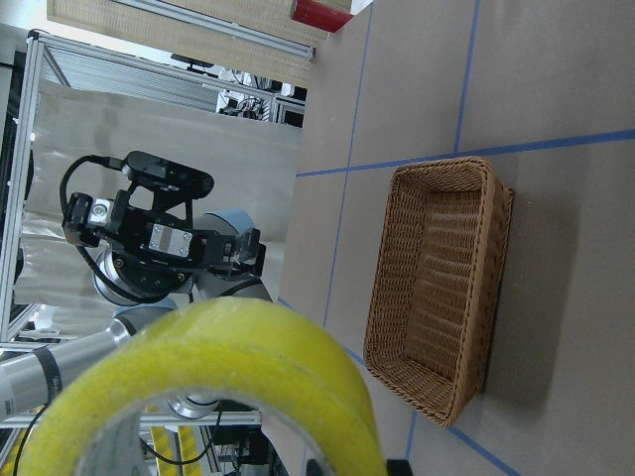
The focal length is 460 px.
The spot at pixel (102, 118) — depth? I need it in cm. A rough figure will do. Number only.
187
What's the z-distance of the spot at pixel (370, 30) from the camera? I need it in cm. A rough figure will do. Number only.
108
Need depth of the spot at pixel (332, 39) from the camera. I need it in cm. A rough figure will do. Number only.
132
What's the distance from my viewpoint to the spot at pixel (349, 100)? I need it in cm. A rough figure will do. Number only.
114
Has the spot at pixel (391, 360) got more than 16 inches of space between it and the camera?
Yes.
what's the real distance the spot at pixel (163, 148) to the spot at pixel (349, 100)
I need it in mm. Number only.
1065
